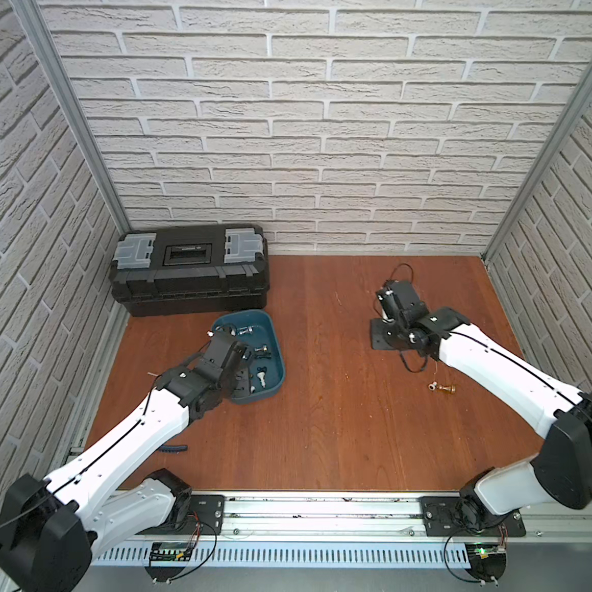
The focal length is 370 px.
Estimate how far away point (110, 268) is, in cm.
95.7
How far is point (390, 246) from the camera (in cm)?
125.4
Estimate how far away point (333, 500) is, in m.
0.787
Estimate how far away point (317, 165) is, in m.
1.024
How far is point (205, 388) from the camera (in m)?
0.567
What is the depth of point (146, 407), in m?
0.523
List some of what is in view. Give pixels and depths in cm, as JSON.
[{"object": "black plastic toolbox", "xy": [183, 269], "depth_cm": 94.8}]
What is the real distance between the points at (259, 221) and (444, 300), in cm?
62.3
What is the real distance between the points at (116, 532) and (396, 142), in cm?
100.0
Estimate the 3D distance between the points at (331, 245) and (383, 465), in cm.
69.1
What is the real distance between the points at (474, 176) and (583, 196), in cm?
26.6
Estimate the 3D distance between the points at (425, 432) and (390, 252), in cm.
61.0
